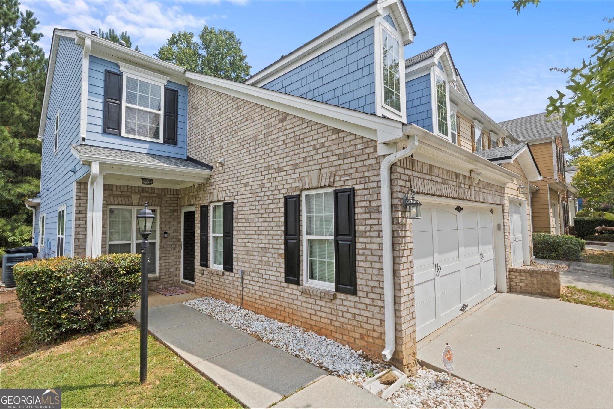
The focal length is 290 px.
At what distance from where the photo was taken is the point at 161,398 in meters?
3.18

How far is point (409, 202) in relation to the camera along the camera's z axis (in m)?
3.90

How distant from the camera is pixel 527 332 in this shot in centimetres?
473

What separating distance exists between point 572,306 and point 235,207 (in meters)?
7.47

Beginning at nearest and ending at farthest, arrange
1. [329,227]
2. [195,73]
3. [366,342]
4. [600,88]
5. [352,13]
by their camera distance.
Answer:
[600,88], [366,342], [329,227], [352,13], [195,73]

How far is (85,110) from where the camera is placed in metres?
6.68

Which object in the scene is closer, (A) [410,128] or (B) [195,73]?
(A) [410,128]

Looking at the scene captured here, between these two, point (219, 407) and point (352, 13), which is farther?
point (352, 13)

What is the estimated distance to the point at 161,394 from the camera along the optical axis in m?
3.27

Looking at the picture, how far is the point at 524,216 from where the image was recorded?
9.36 metres

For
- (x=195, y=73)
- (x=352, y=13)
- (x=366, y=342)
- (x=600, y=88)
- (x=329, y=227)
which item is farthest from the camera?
(x=195, y=73)

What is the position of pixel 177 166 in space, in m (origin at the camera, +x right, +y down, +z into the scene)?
(-3.09, -0.91, 6.86)

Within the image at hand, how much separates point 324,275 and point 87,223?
4.92 m

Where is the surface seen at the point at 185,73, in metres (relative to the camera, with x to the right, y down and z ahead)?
(-3.47, -3.75, 8.23)

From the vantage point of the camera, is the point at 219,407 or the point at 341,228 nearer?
the point at 219,407

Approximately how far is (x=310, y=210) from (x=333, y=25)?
3.90 metres

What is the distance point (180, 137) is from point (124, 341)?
5609 mm

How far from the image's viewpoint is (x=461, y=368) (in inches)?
144

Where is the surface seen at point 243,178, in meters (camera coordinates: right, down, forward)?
(-1.38, -0.57, 6.29)

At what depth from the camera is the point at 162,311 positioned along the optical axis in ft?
20.2

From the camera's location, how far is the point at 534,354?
13.2 feet

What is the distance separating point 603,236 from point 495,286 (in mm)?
19811

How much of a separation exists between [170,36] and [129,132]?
71.0 feet
